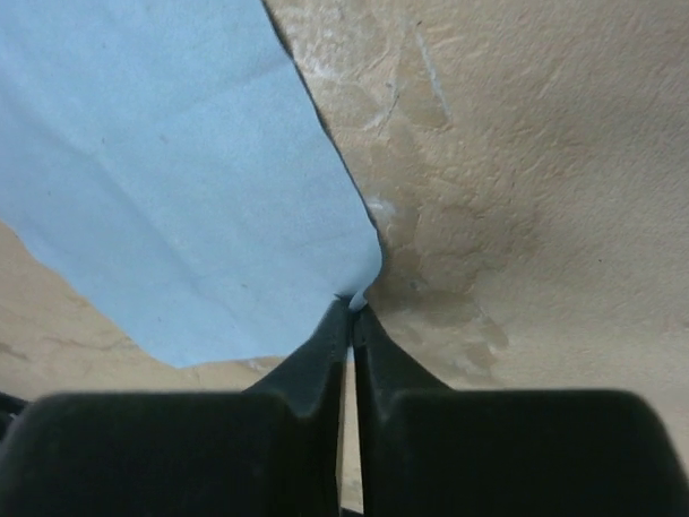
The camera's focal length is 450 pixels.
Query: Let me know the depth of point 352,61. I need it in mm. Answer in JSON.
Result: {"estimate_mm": 97}
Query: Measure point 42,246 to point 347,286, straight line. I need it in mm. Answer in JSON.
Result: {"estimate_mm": 122}
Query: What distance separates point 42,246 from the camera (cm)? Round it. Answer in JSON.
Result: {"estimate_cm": 17}
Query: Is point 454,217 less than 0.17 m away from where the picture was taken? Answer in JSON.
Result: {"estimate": true}
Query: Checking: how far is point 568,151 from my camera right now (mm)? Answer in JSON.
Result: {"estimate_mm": 97}
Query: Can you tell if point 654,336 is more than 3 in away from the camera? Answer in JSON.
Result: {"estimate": true}
